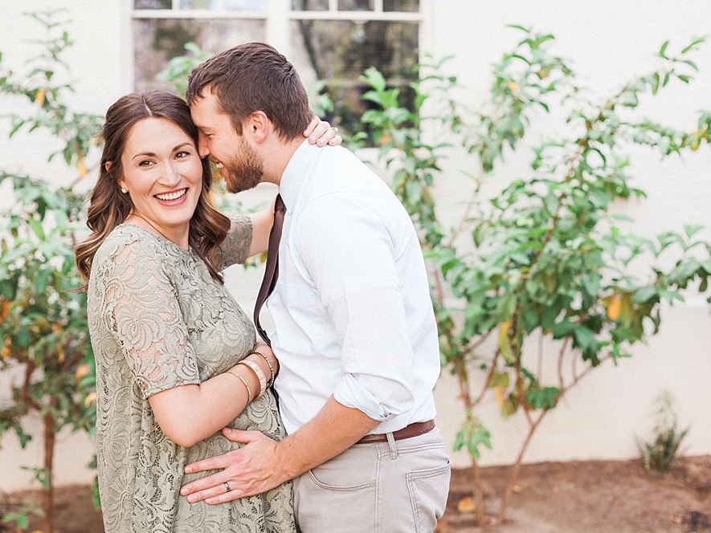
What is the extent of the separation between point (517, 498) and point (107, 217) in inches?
127

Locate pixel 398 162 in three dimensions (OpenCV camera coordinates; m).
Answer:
(0.27, -0.67, 4.39)

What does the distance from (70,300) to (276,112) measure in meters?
2.12

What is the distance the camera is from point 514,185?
3.55 metres

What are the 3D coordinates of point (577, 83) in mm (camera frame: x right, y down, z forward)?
(1443, -1189, 4444)

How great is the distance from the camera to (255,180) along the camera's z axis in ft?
6.38

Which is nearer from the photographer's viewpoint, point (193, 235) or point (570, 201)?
point (193, 235)

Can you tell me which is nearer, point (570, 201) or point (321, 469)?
point (321, 469)

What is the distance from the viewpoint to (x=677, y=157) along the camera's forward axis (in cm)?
453

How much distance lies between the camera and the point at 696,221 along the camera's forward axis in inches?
179

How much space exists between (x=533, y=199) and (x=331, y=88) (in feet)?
4.95

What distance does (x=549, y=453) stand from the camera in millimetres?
4587

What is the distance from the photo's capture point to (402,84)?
4577 mm

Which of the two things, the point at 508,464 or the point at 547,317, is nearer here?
the point at 547,317

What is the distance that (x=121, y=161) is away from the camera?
6.46ft

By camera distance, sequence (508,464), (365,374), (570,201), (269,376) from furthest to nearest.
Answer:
(508,464) > (570,201) > (269,376) > (365,374)

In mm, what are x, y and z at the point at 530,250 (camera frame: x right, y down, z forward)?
(888, -79, 3465)

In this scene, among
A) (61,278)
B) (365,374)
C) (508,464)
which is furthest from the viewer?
(508,464)

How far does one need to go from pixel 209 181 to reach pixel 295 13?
2.57 meters

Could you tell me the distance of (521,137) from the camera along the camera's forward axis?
3939mm

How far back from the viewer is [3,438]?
4.18 m

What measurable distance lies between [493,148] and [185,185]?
2.47m

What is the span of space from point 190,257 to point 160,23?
9.59ft
